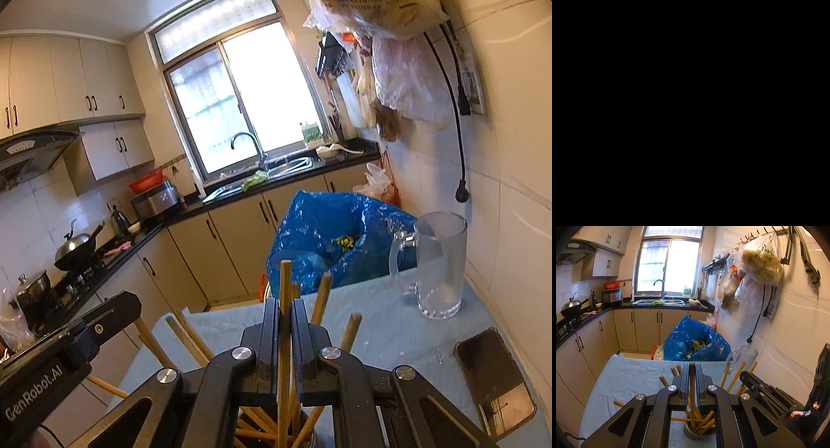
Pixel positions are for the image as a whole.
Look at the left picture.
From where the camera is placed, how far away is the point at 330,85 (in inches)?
56.54

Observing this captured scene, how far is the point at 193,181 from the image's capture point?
198.6 centimetres

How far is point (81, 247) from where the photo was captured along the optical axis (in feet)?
3.285

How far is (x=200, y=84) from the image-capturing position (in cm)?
179.5

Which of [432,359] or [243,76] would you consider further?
[243,76]

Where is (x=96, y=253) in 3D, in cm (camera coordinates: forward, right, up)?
(116.4, -109.2, -15.4)

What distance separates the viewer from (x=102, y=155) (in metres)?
1.347

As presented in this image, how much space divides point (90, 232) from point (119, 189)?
1.672ft

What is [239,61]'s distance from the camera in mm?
1660

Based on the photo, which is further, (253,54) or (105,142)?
(253,54)

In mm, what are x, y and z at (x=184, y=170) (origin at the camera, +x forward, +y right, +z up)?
(1956, -791, 473)

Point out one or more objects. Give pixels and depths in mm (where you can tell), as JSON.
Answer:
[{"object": "blue bag", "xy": [337, 238], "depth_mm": 739}, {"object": "black phone", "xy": [494, 379]}, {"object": "frosted glass mug", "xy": [440, 263]}]

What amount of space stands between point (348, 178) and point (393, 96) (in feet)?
2.815

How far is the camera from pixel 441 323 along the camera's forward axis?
28.4 cm

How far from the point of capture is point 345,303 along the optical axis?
16.19 inches

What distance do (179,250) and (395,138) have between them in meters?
1.492

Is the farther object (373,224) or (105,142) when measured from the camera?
(105,142)

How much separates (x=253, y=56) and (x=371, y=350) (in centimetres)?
208.4
